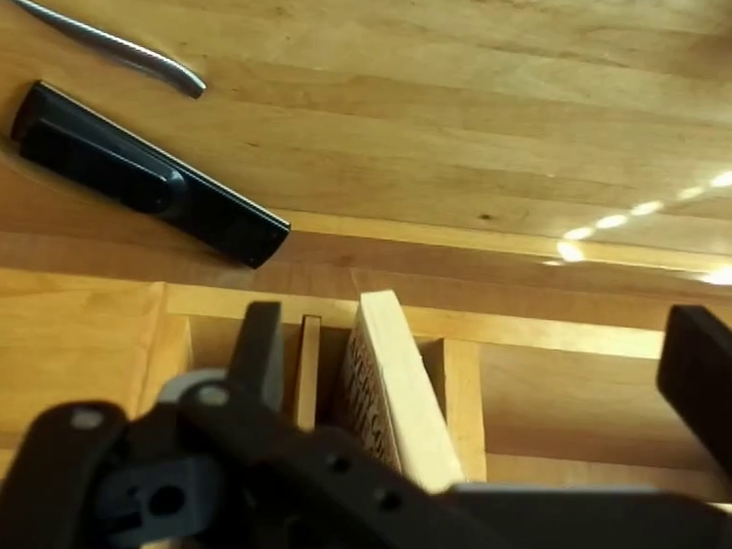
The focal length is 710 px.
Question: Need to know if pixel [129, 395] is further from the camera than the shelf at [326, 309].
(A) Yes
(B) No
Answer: B

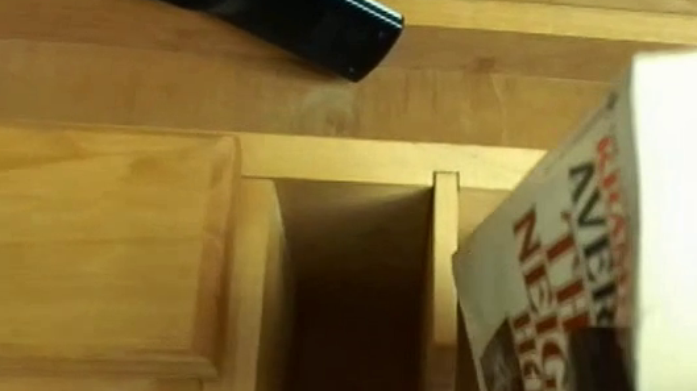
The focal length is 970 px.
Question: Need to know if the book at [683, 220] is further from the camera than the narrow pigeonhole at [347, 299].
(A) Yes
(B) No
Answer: B

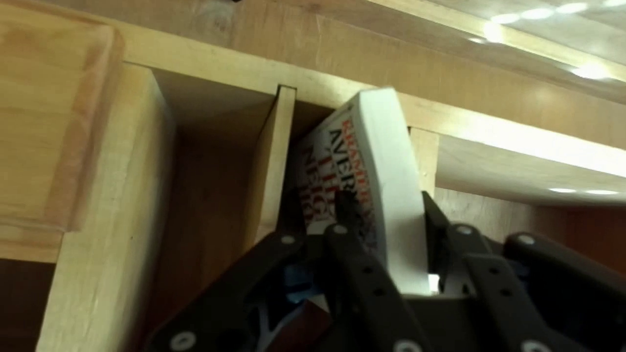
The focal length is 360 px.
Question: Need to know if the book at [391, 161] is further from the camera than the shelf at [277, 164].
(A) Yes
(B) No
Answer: B

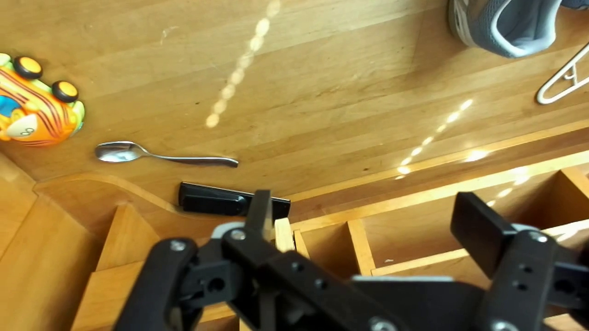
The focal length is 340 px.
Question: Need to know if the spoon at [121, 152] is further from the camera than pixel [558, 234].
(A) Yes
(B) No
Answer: A

